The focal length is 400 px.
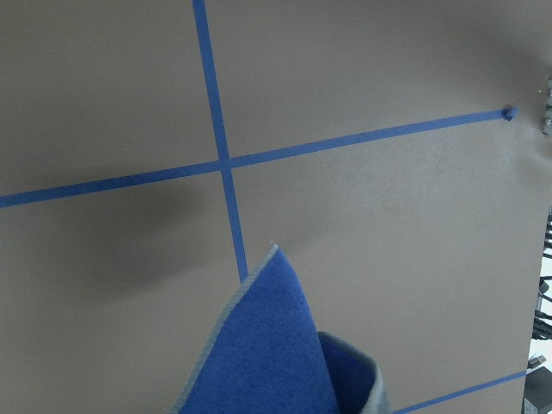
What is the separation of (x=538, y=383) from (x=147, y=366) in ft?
2.399

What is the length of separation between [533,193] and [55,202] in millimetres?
538

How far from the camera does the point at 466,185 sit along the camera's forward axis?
0.470 m

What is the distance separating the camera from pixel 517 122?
460 millimetres

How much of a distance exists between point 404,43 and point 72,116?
31.9cm

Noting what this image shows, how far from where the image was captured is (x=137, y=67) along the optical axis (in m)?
0.343

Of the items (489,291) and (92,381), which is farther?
(489,291)

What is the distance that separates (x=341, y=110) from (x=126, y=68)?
204 millimetres

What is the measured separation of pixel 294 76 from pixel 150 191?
0.174 meters

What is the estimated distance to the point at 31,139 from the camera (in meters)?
0.340

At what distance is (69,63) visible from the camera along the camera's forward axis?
32.9 cm

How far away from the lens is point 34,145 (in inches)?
13.47

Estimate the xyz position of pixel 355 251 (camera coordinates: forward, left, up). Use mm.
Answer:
(461, -91, -48)

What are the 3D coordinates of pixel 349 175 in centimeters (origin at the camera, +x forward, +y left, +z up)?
(42.8, -7.8, 3.6)

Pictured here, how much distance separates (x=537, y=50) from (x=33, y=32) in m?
0.496

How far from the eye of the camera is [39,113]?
335 millimetres

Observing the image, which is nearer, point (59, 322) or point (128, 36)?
point (128, 36)

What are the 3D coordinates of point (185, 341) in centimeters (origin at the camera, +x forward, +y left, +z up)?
(44.1, 10.0, -14.5)

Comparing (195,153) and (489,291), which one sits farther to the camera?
(489,291)

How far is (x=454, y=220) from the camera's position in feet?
1.582

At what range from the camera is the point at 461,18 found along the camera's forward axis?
405mm

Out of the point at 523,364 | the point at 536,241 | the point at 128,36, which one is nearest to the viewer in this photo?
the point at 128,36

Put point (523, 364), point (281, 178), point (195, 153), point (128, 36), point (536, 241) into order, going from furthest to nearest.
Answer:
point (523, 364) → point (536, 241) → point (281, 178) → point (195, 153) → point (128, 36)
